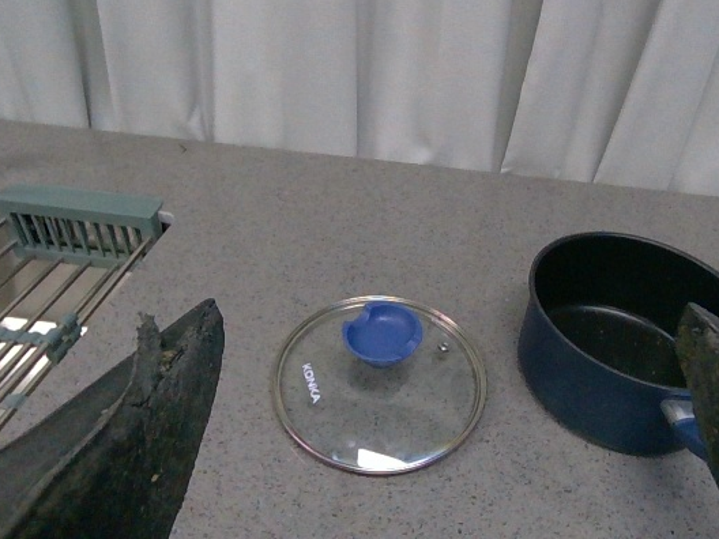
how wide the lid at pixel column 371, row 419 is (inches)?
6.5 inches.

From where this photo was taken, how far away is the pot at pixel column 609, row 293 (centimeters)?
50.4 centimeters.

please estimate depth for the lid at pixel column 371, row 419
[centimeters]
40.4 centimeters.

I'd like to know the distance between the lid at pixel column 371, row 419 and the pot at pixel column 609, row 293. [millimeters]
252 millimeters.

